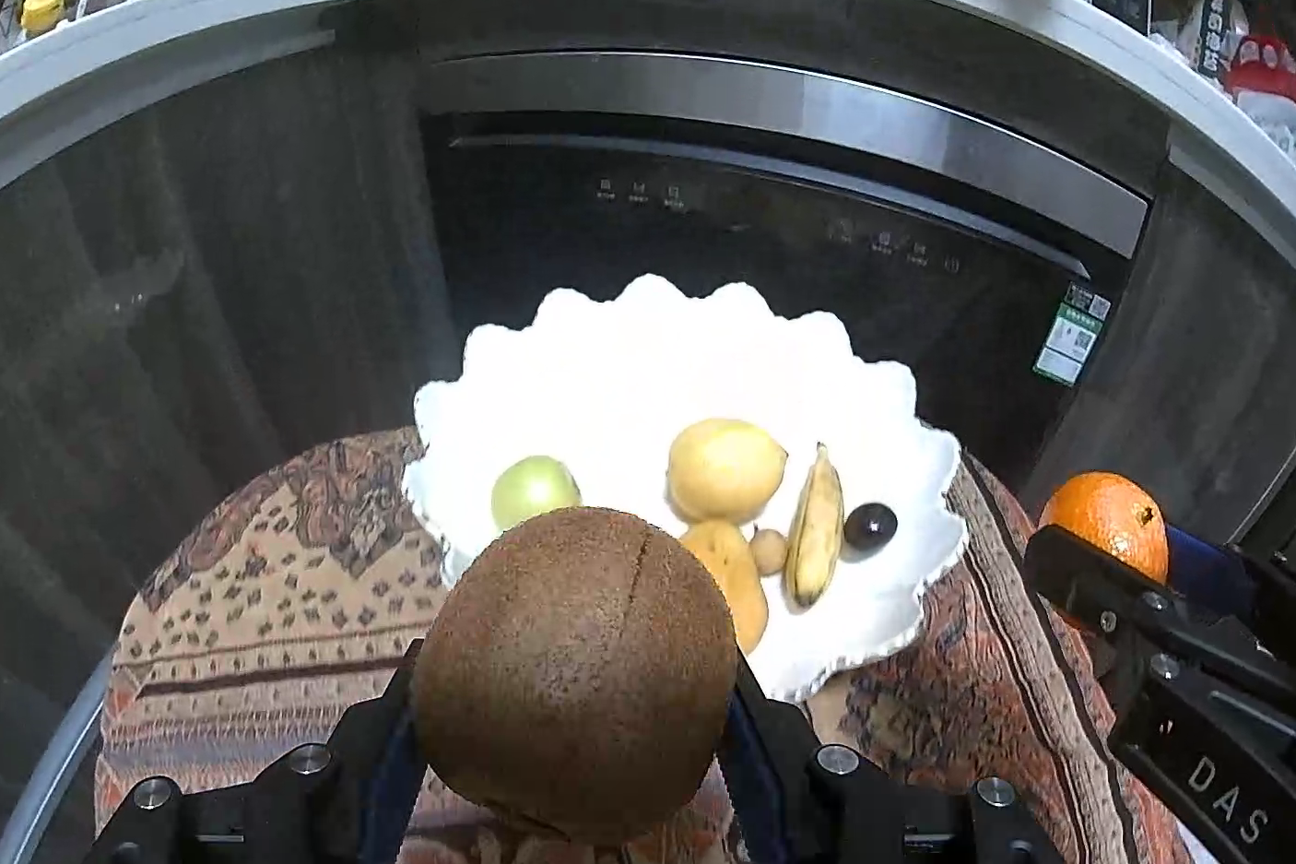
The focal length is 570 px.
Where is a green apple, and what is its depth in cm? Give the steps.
Pixel: (535, 484)
Edges: (491, 503), (571, 474)
Size in the image = √((571 - 491)² + (503 - 474)²) = 85 px
Real size ≈ 4.1 cm
Distance = focal length × real size / size in the image = 570 × 4.1 / 85 = 27.5 cm
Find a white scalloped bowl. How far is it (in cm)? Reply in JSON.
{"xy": [596, 384], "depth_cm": 34.9}
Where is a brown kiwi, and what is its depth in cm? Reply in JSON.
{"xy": [576, 668], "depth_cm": 7.9}
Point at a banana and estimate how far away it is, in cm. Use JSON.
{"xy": [817, 530], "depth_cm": 26.3}
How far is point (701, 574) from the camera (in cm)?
10.1
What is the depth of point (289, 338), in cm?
42.5
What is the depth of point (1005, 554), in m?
0.281
